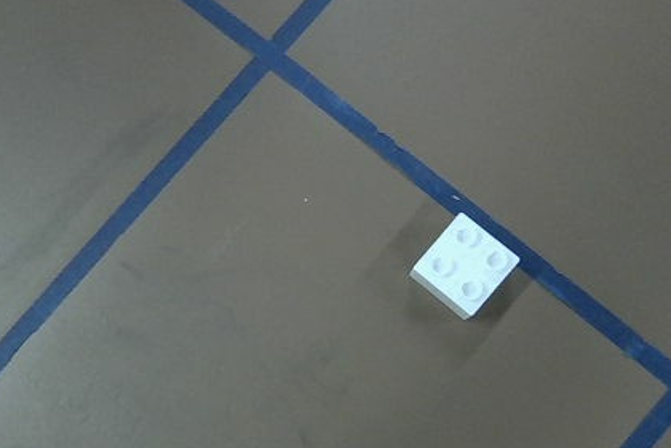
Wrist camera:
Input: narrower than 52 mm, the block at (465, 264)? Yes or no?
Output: yes
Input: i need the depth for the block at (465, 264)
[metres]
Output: The camera sees the block at (465, 264) at a depth of 0.312 m.
